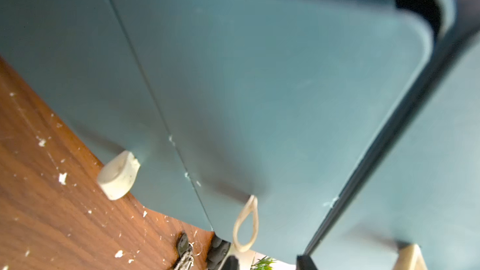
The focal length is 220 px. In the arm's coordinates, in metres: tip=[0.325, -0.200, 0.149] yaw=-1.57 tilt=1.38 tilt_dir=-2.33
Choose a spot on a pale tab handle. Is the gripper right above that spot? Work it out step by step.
Pale tab handle: pixel (118, 173)
Going straight down, the gripper lands at: (11, 178)
Gap right in the image ≈ 0.015 m
Gap up in the image ≈ -0.006 m (measured in the arm's xy plane; from this camera angle, the point appears above the landing spot)
Image right, in the arm's axes = (cos(yaw), sin(yaw)) = (cos(-1.57), sin(-1.57)) = (0.001, -1.000)
Image up, in the arm's axes = (-sin(yaw), cos(yaw)) = (1.000, 0.001)
Move = gap right × image right + gap up × image up = 0.015 × (0.001, -1.000) + (-0.006) × (1.000, 0.001) = (-0.006, -0.015) m
Target = tip + move = (0.325, -0.200) + (-0.006, -0.015) = (0.319, -0.215) m
Length of the move = √((-0.006)² + (-0.015)²) = 0.016 m
Lined up (within 0.02 m)? 0.016 < 0.02, so yes
